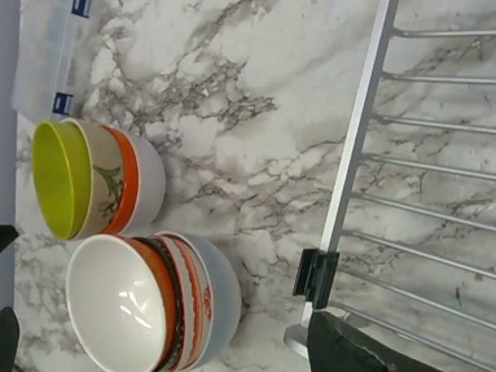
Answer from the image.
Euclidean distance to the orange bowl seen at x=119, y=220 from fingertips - 13.5 inches
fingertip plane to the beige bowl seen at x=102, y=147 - 11.4 inches
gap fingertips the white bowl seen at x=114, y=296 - 12.0 inches
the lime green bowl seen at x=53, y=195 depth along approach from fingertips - 12.0 inches
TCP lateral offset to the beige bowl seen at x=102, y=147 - 2.5 inches left
